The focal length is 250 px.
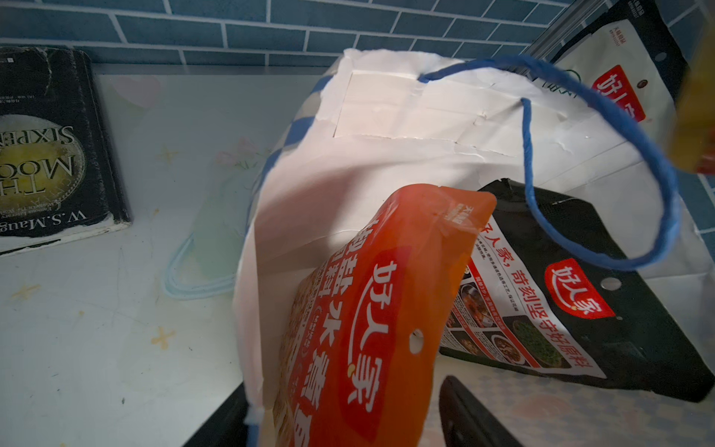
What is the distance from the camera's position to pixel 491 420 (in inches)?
2.75

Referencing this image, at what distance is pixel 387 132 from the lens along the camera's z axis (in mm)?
156

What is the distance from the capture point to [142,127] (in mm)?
323

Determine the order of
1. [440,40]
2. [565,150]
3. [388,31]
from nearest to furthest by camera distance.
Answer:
[565,150], [388,31], [440,40]

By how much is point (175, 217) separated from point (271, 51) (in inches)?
11.06

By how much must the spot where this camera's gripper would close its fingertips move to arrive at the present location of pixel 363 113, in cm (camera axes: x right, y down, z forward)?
(0.7, -11.5, 4.2)

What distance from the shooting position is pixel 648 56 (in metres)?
0.289

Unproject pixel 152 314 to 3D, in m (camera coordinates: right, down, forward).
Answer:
(-0.221, 0.078, 0.281)

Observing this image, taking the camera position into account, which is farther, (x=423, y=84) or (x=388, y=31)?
(x=388, y=31)

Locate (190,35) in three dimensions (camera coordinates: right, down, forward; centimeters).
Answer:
(-21.6, -26.1, 34.1)

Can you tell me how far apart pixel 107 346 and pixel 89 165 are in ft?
0.609

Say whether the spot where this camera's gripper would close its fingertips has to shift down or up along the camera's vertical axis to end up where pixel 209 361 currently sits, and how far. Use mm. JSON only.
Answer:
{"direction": "down", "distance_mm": 80}

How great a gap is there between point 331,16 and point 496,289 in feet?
1.385

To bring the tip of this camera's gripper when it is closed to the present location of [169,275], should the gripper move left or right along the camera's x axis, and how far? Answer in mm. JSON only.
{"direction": "left", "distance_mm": 211}

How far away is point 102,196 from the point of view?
0.901 feet

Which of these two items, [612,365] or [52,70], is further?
[52,70]

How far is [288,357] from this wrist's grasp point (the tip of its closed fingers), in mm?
90

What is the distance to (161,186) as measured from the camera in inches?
12.32

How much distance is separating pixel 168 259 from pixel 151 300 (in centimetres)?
4.5

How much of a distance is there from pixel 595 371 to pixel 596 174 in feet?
0.463

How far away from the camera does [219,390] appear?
0.935 ft

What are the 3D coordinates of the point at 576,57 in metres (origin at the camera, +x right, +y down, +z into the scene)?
(0.304, -0.229, 0.335)

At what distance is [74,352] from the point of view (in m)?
0.253

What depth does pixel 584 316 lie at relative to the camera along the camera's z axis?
0.525 feet

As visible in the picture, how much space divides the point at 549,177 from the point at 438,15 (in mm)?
386

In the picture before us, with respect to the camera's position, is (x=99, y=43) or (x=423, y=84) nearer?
(x=423, y=84)

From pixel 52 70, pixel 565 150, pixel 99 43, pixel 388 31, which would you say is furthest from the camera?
pixel 388 31
